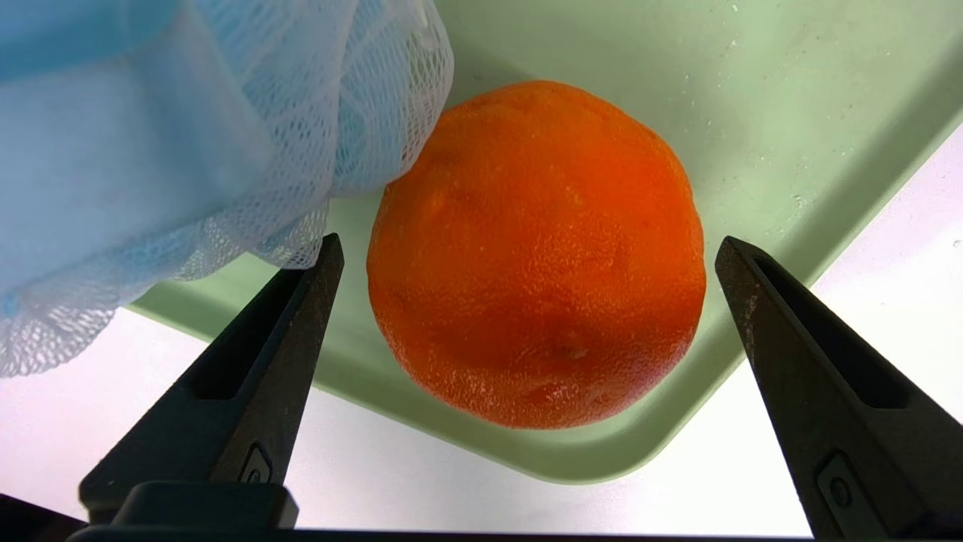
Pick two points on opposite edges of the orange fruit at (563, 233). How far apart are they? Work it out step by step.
True size ≈ 7.2 cm
Edges: (437, 397), (645, 127)
Size in the image = √((645 - 437)² + (397 - 127)²) = 341 px
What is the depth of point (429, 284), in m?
0.10
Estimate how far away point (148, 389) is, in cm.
18.4
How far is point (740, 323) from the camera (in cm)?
10.9
